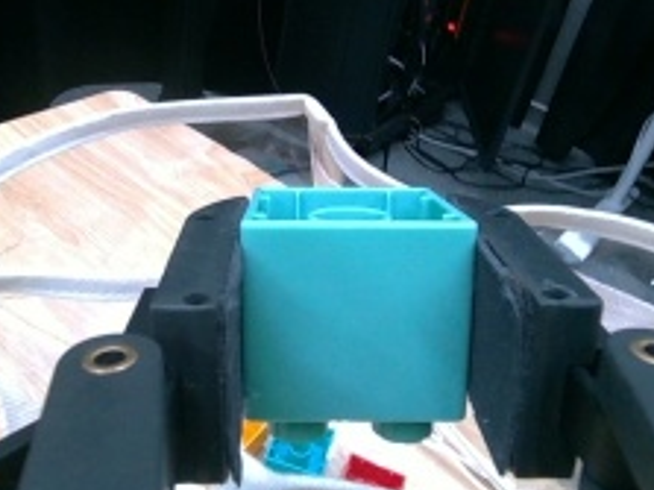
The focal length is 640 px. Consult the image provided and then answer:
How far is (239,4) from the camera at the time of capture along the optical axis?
61.45 inches

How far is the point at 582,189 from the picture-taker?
6.398 ft

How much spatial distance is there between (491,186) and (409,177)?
0.248 meters

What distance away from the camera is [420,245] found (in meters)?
0.090

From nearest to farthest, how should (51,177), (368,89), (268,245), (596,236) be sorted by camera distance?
(268,245) → (596,236) → (51,177) → (368,89)

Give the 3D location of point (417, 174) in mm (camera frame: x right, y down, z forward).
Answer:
(262, -206, 1858)

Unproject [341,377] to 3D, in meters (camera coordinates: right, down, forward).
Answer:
(0.002, 0.019, 0.094)

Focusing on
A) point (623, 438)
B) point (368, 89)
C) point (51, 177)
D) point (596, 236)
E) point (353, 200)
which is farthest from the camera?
point (368, 89)

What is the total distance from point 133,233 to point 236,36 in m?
1.249

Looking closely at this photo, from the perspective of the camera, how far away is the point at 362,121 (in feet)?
5.543

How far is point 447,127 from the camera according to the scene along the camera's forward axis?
6.931ft

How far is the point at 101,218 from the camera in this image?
495 mm

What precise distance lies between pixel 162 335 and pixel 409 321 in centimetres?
3.6

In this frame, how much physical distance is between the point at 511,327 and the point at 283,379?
0.111 feet

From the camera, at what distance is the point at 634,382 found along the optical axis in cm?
6.6

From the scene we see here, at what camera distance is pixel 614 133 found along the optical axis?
1.965 metres

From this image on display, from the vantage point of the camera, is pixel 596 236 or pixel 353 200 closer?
pixel 353 200

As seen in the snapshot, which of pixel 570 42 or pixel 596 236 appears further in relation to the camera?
pixel 570 42

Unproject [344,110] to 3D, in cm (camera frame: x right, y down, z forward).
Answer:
(4.6, -36.1, 168.7)

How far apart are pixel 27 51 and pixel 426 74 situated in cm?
120.5

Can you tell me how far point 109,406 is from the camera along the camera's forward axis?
0.061m

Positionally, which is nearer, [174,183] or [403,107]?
[174,183]

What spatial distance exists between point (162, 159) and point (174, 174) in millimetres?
24
